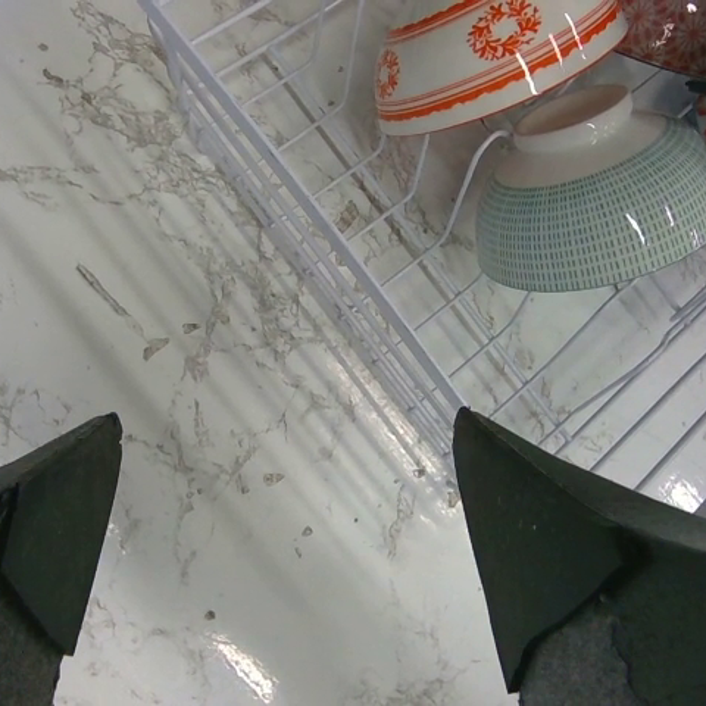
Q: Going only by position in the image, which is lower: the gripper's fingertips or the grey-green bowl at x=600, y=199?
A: The gripper's fingertips.
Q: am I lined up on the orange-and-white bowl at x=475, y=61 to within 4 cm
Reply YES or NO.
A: NO.
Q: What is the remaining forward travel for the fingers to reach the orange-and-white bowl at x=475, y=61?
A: 6.1 in.
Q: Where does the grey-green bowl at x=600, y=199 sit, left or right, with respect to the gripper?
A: Right.
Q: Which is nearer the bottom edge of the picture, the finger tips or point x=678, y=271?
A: The finger tips.
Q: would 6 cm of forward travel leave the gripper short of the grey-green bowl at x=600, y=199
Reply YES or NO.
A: YES.
